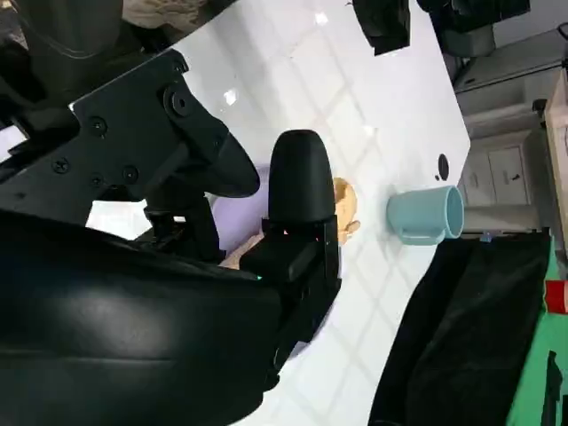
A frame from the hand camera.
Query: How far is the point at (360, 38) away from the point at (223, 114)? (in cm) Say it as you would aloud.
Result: Thirty-three centimetres
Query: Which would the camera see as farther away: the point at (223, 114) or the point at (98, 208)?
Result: The point at (223, 114)
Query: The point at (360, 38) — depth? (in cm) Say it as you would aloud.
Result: Fifty-five centimetres
